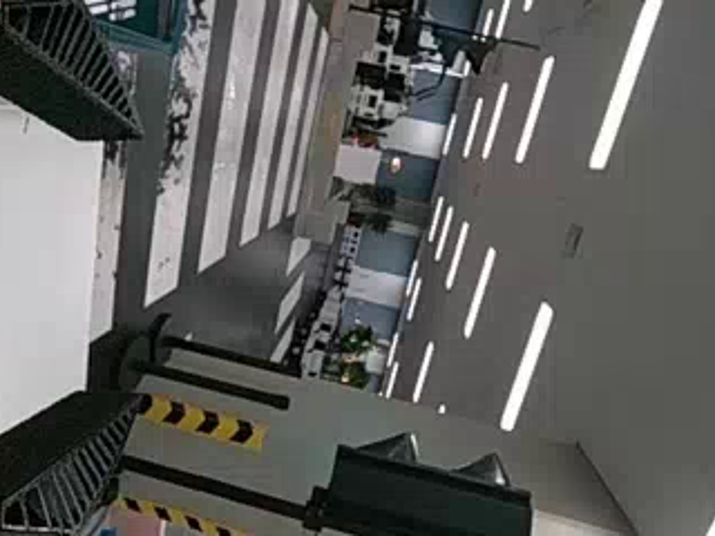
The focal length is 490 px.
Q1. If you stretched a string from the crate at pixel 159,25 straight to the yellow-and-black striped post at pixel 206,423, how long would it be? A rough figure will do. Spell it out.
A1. Two hundred forty centimetres

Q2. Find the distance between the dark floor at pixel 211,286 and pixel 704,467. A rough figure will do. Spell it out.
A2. Three hundred four centimetres

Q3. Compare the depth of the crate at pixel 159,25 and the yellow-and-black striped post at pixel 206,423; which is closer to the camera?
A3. The crate

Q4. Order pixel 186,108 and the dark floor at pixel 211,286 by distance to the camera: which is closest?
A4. Pixel 186,108

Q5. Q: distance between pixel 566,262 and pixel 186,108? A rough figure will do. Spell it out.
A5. Three hundred seventeen centimetres

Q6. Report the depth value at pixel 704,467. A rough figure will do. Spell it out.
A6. Two hundred eighteen centimetres

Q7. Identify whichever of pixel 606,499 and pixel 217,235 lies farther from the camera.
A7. Pixel 217,235

